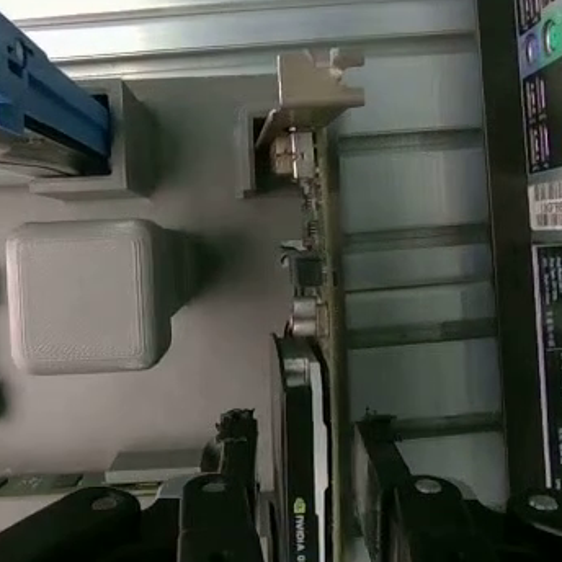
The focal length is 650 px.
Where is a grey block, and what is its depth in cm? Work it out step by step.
Location: (133, 466)
Endpoints: (109, 468), (199, 464)
Size in pixels = √((199 - 109)² + (468 - 464)²) = 90 px
Physical size ≈ 3.4 cm
Distance = focal length · physical size / size in pixels = 650 · 3.4 / 90 = 24.6 cm
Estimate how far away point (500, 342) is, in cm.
25.3
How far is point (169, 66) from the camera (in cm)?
26.3
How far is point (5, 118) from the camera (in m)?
0.134
